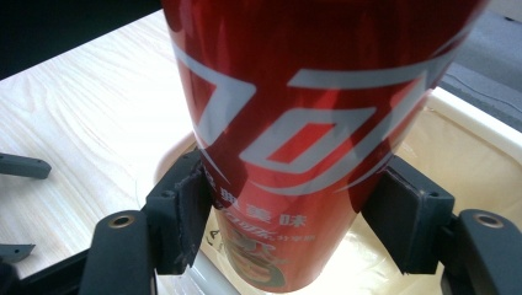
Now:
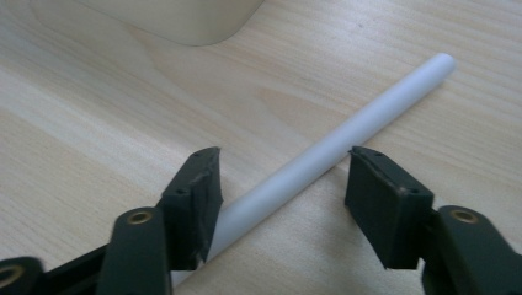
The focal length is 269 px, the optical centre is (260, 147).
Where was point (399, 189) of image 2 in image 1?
on the gripper
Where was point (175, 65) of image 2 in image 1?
out of view
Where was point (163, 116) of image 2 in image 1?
out of view
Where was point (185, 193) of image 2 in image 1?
on the gripper
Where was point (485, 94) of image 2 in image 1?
out of view
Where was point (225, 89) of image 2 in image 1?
out of view
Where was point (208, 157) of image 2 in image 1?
on the gripper
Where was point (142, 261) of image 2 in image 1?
on the gripper
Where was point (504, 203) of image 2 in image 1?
out of view
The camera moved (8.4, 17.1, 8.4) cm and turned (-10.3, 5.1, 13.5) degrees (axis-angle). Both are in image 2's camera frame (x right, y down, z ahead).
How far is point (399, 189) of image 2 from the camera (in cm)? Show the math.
In image 1: it moves with the camera, so can't triangulate
Estimated depth ≈ 6.6 cm
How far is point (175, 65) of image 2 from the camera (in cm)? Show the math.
In image 1: out of view, so can't triangulate
Estimated depth ≈ 13.7 cm
